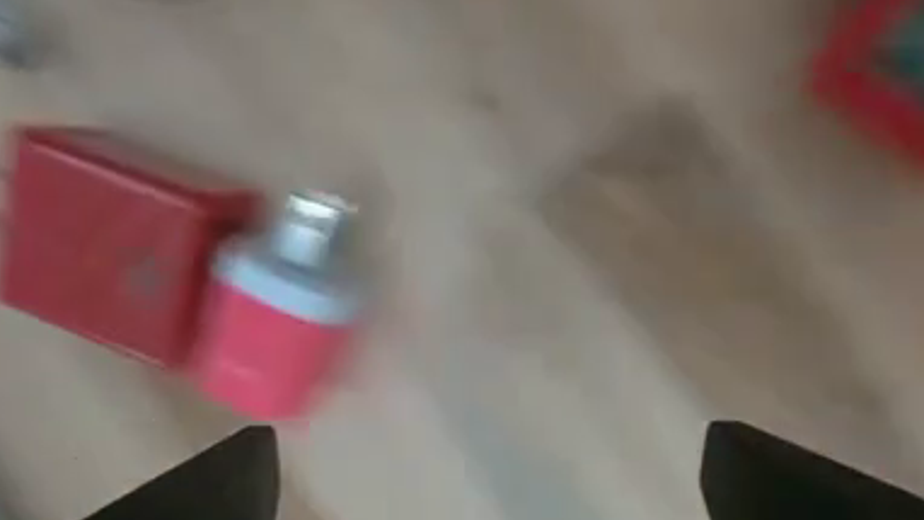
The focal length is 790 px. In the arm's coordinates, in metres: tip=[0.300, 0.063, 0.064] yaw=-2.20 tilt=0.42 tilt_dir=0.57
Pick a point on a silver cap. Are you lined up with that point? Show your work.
Silver cap: pixel (308, 233)
Spot straight below the gripper: (606, 340)
Gap right in the image ≈ -0.066 m
Gap up in the image ≈ 0.025 m
Image right, in the arm's axes = (cos(yaw), sin(yaw)) = (cos(-2.20), sin(-2.20)) = (-0.589, -0.808)
Image up, in the arm's axes = (-sin(yaw), cos(yaw)) = (0.808, -0.589)
Move = gap right · image right + gap up · image up = -0.066 · (-0.589, -0.808) + 0.025 · (0.808, -0.589) = (0.059, 0.039) m
Target = tip + move = (0.300, 0.063) + (0.059, 0.039) = (0.359, 0.102) m
Length of the move = √(0.059² + 0.039²) = 0.071 m
Lined up (within 0.02 m)? 0.071 ≥ 0.02, so no
